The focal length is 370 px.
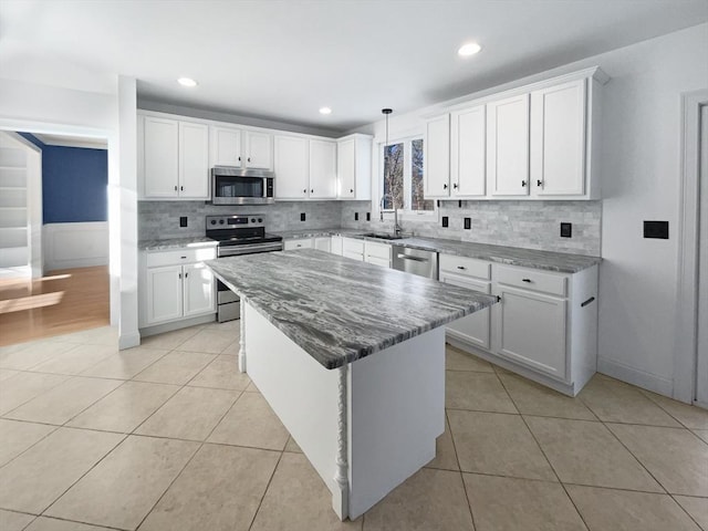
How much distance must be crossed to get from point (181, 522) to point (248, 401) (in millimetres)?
991

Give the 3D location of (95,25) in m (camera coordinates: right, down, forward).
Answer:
(-1.69, -1.56, 2.40)

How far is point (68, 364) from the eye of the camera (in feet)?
10.2

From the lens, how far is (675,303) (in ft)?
8.20

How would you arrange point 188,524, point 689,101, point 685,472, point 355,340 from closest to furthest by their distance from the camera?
point 355,340 < point 188,524 < point 685,472 < point 689,101

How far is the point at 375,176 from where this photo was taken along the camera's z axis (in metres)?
5.09

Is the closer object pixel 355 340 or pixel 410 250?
pixel 355 340

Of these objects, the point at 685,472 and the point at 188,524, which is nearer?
the point at 188,524

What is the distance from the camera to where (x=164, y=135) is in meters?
3.86

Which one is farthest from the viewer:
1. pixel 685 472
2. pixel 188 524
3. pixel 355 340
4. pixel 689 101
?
pixel 689 101

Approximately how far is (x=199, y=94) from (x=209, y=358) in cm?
269

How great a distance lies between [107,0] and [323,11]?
1235mm

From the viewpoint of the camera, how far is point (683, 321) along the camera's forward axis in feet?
8.11

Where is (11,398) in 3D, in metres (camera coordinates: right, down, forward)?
(-2.37, 0.92, 2.54)

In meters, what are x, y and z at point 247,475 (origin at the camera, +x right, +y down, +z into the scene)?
(-0.53, 1.04, 1.83)

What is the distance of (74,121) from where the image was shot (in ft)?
11.8

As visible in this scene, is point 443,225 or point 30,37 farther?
point 443,225

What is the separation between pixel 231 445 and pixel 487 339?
2111mm

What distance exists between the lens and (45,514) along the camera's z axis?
158cm

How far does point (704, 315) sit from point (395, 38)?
110 inches

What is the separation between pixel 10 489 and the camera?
1721 millimetres

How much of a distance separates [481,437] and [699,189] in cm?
211

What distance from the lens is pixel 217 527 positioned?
1.52 meters
